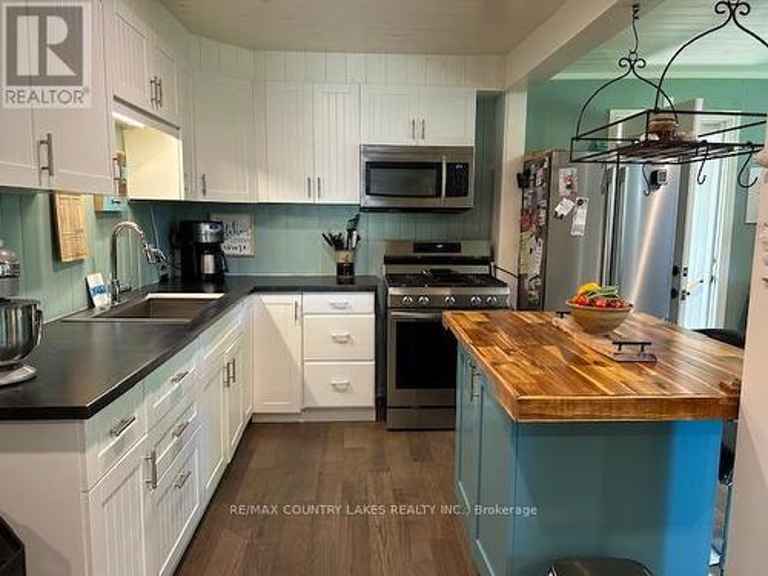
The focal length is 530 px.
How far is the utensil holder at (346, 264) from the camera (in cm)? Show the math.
Edge pixels: (344, 249), (345, 284)
Actual size ≈ 25.1 cm
Apparent size = √((345 - 344)² + (284 - 249)²) = 35 px
Depth = focal length · actual size / apparent size = 530 · 25.1 / 35 = 380.1 cm
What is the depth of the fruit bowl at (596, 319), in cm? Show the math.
Edge pixels: (568, 304), (632, 309)
Actual size ≈ 24.0 cm
Apparent size = √((632 - 568)² + (309 - 304)²) = 64 px
Depth = focal length · actual size / apparent size = 530 · 24.0 / 64 = 198.8 cm
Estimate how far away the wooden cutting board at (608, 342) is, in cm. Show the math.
Edge pixels: (554, 326), (658, 359)
Actual size ≈ 38.6 cm
Apparent size = √((658 - 554)² + (359 - 326)²) = 109 px
Depth = focal length · actual size / apparent size = 530 · 38.6 / 109 = 187.7 cm
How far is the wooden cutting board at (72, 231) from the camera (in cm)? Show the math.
Edge pixels: (67, 193), (72, 262)
Actual size ≈ 30.0 cm
Apparent size = √((72 - 67)² + (262 - 193)²) = 69 px
Depth = focal length · actual size / apparent size = 530 · 30.0 / 69 = 230.4 cm
